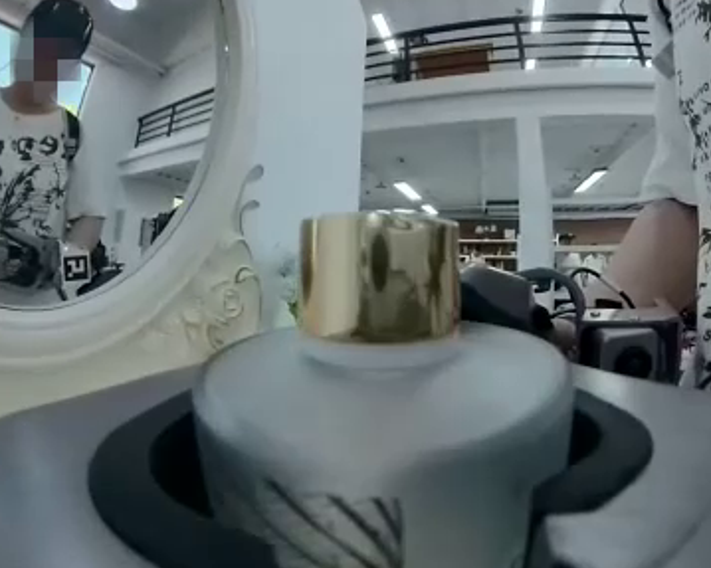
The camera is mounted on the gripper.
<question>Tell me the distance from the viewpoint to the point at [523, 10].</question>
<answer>8.6 feet or so.</answer>
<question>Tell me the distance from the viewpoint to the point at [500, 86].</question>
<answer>7.5 feet or so.</answer>
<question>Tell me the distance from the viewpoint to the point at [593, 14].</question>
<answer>6.2 feet or so.</answer>
